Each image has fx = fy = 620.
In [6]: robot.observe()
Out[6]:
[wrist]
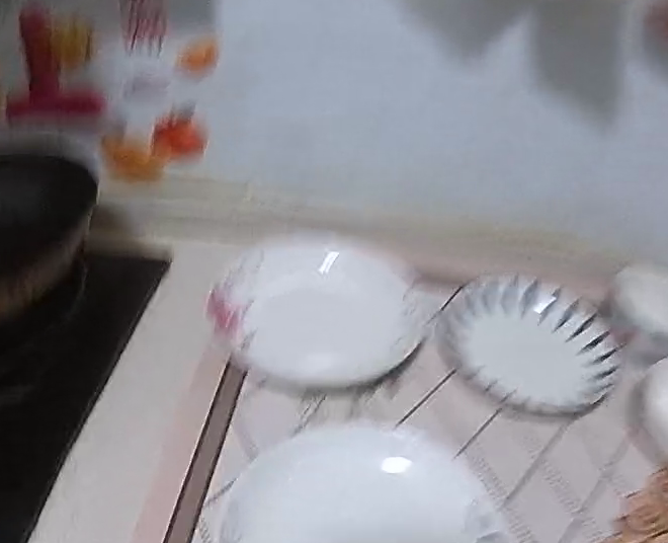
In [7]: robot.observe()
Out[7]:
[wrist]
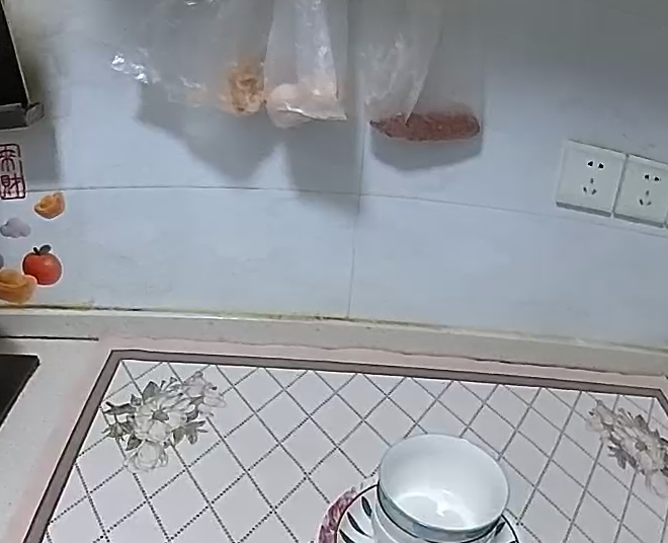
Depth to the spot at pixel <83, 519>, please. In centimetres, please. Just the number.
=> 55.8
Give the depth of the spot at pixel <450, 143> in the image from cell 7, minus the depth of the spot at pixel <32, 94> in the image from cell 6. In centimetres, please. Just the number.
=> 13.1
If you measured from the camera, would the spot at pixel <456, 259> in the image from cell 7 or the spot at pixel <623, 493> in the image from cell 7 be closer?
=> spot at pixel <623, 493> in the image from cell 7
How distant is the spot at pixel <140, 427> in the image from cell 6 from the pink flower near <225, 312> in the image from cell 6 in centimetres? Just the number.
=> 15.2
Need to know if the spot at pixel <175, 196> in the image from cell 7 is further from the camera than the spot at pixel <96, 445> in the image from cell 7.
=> Yes.
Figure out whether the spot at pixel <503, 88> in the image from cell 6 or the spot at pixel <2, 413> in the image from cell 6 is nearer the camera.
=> spot at pixel <2, 413> in the image from cell 6
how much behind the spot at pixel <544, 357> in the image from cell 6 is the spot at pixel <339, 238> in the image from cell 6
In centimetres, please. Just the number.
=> 11.1
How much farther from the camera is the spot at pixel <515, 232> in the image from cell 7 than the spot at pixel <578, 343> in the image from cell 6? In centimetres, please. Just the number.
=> 21.2
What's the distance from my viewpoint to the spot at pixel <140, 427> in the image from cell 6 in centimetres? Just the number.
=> 48.0
